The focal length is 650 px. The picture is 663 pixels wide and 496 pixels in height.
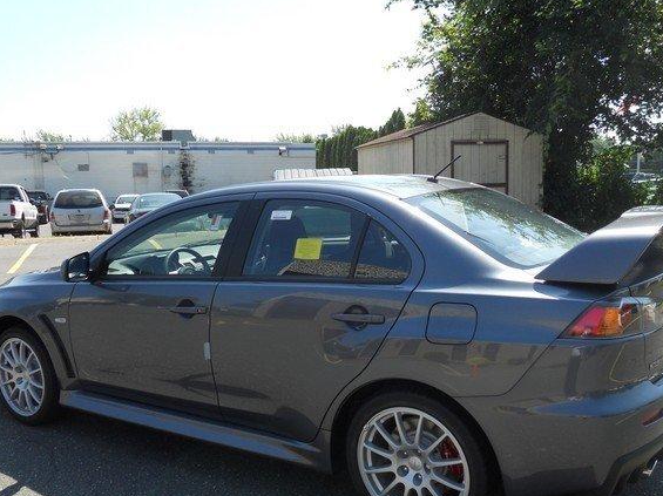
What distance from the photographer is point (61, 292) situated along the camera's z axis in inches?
157

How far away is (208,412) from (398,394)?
3.86 ft

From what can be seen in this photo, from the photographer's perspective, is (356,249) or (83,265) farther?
(83,265)

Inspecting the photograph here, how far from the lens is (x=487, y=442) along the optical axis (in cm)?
268

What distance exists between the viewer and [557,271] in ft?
8.64

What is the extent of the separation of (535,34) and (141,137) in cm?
6598

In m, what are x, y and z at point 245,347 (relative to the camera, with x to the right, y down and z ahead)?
(-0.43, 0.50, 3.22)

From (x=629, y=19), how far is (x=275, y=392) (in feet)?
43.2

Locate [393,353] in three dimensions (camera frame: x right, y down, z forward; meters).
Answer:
(0.27, 0.45, 2.76)

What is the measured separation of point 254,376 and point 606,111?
14.9 meters

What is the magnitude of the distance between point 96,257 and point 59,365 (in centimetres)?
74

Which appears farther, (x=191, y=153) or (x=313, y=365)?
(x=191, y=153)

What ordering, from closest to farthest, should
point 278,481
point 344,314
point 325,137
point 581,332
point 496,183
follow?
point 581,332
point 344,314
point 278,481
point 496,183
point 325,137

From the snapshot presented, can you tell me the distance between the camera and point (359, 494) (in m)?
3.01

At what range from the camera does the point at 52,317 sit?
158 inches

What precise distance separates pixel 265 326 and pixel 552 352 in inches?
52.9

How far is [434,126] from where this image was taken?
15452 millimetres

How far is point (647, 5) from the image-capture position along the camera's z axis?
13297mm

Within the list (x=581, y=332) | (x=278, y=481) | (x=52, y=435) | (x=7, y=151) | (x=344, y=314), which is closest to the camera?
(x=581, y=332)

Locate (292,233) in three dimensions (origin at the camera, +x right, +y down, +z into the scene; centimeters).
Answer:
(-20, -7, 332)

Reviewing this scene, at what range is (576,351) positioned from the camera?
245cm

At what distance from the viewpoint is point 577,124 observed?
1612 cm

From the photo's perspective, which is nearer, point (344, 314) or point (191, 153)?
point (344, 314)
